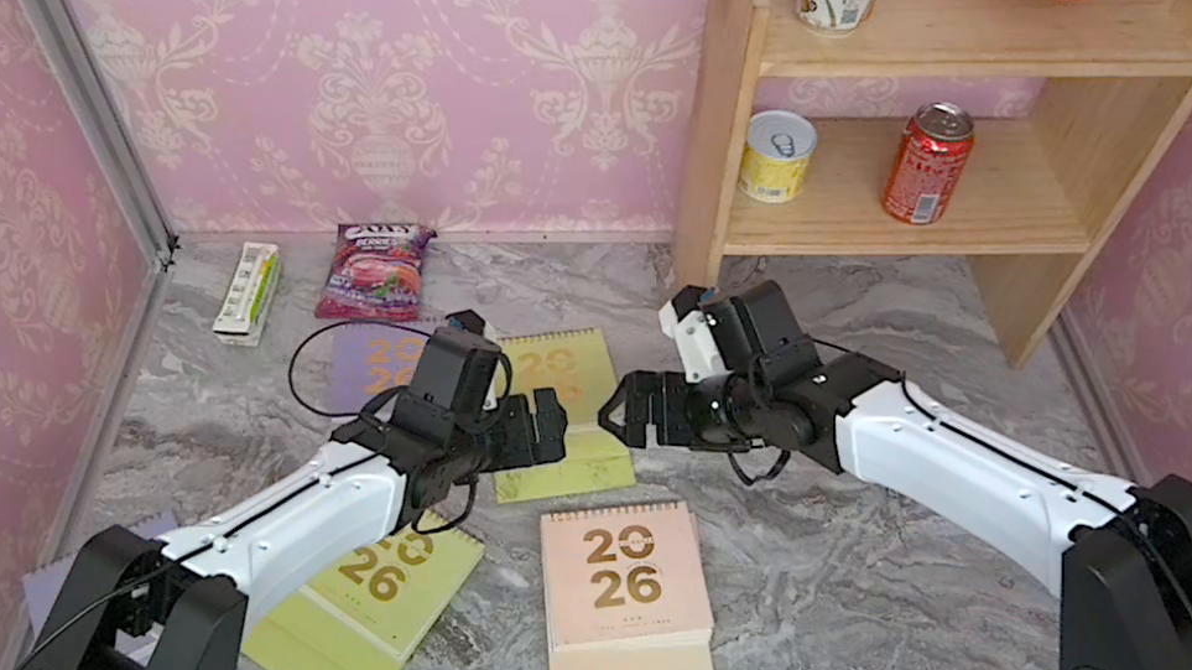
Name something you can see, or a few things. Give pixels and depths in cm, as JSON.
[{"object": "green white gum box", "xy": [244, 308], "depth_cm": 109.5}]
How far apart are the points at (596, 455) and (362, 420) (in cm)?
39.4
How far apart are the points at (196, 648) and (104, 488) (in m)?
0.640
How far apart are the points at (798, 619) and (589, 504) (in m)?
0.239
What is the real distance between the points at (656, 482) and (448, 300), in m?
0.360
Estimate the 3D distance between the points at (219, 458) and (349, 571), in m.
0.220
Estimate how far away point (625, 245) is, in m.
1.231
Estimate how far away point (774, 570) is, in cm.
93.7
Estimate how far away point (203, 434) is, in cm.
104.2
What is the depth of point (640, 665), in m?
0.852
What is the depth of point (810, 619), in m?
0.904
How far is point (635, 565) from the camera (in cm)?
89.3
